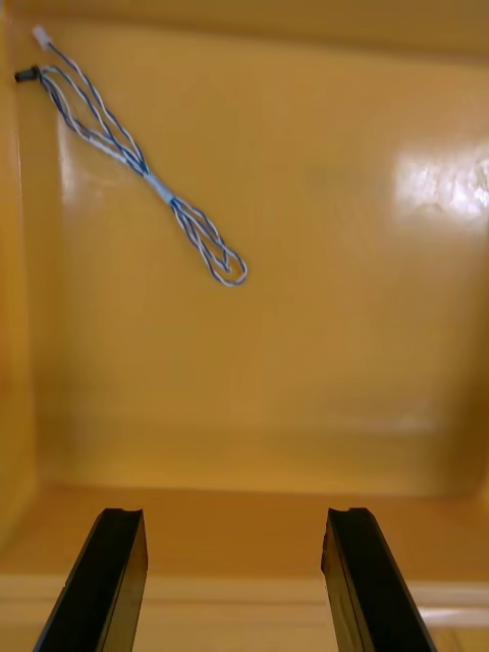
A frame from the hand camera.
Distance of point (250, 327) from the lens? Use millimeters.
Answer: Point (250, 327) sits about 241 millimeters away.
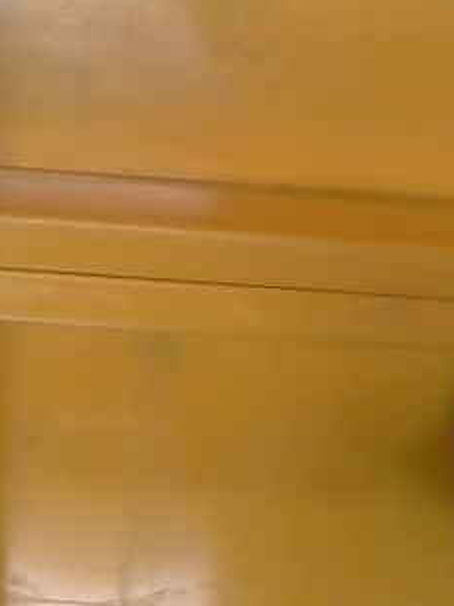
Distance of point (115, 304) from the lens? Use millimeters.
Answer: Point (115, 304) sits about 219 millimeters away.
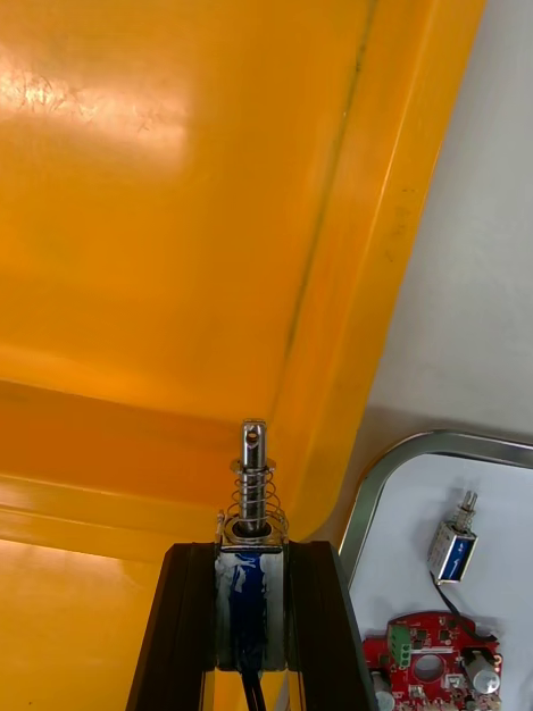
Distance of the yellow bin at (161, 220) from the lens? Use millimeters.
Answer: The yellow bin at (161, 220) sits about 201 millimeters away.
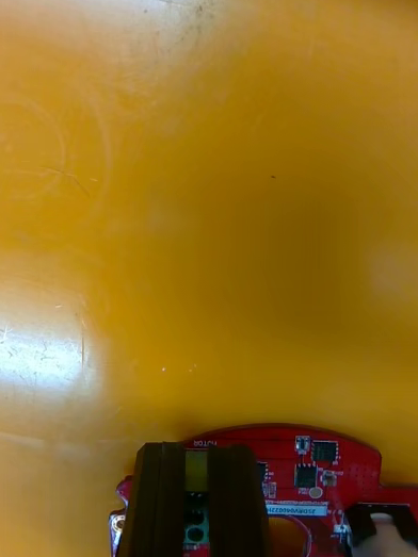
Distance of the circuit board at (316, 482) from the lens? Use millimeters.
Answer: The circuit board at (316, 482) sits about 111 millimeters away.
